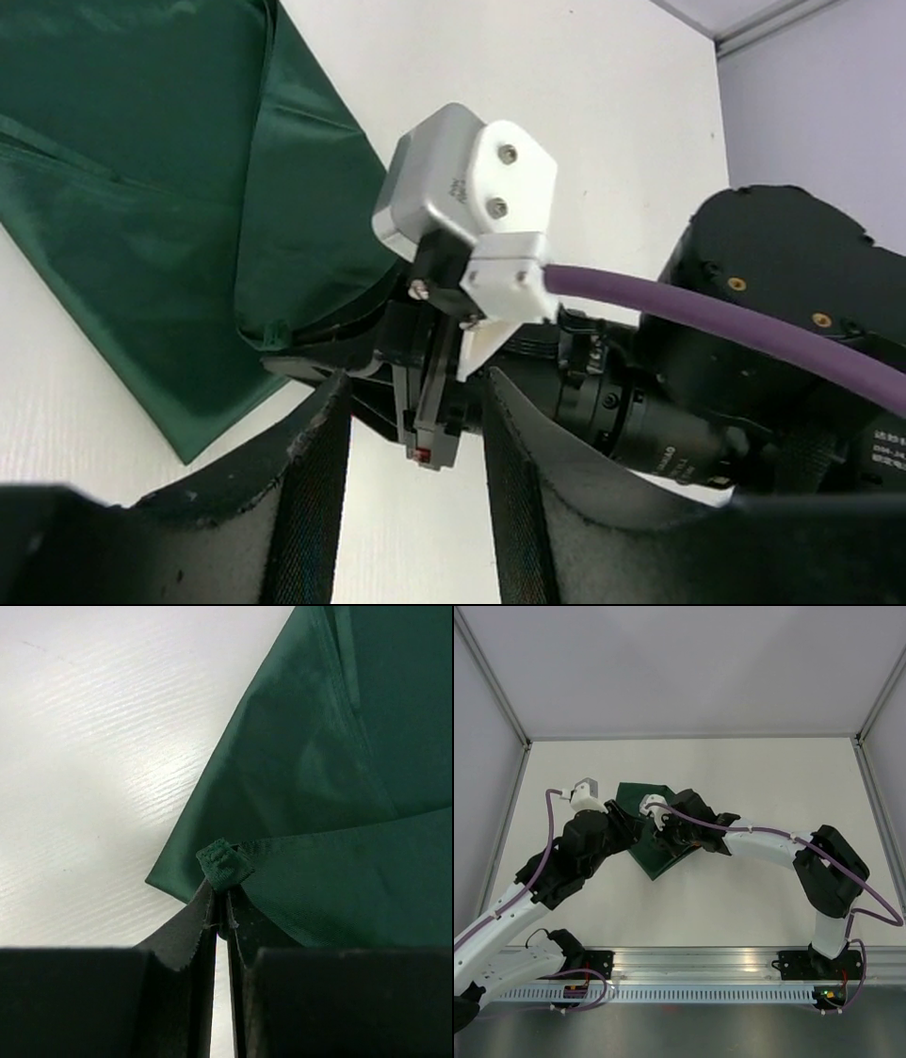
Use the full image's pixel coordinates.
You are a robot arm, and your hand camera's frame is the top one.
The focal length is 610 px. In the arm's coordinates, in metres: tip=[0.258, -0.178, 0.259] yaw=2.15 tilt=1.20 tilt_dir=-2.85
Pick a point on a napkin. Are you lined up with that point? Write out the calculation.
Napkin: at (115, 195)
Going straight down, the gripper lands at: (163, 420)
Offset right in the picture: about -0.038 m
Offset up in the picture: about 0.126 m
Picture right, in the arm's axes = (cos(yaw), sin(yaw)) = (cos(2.15), sin(2.15)) = (-0.547, 0.837)
Picture up, in the arm's axes = (-sin(yaw), cos(yaw)) = (-0.837, -0.547)
Move = offset right * picture right + offset up * picture up = -0.038 * (-0.547, 0.837) + 0.126 * (-0.837, -0.547) = (-0.085, -0.101) m
New position = tip + move = (0.258, -0.178) + (-0.085, -0.101) = (0.173, -0.279) m
Distance to move = sqrt((-0.085)^2 + (-0.101)^2) = 0.132 m
Lined up (within 0.02 m)? 0.132 >= 0.02, so no
